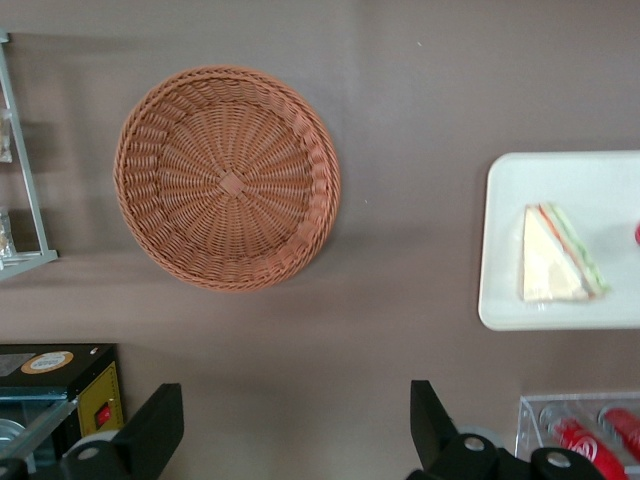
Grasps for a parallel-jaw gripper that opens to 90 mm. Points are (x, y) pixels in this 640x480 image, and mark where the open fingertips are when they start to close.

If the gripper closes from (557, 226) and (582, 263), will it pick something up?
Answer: No

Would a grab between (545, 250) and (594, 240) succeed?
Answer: Yes

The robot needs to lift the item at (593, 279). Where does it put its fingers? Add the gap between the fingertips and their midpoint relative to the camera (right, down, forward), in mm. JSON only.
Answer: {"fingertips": [[546, 265], [600, 247]], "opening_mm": 76, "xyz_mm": [351, 15, 541]}

